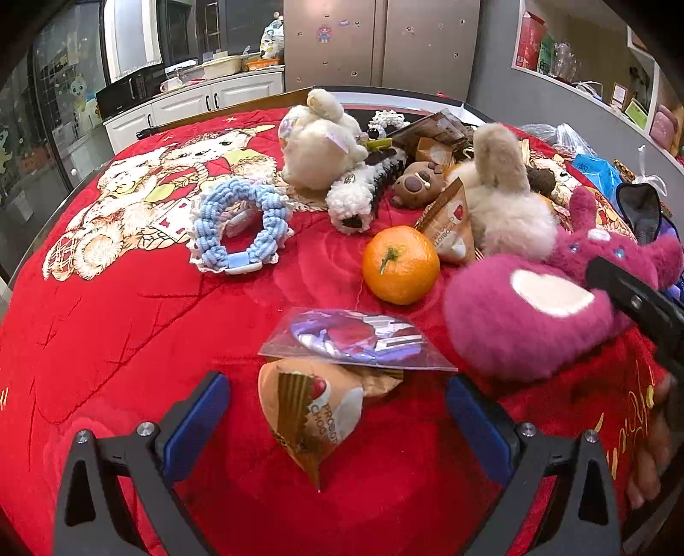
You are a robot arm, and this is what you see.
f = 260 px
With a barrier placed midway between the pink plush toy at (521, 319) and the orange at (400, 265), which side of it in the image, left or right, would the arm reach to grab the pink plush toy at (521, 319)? right
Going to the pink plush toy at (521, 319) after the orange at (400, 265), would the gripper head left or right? right
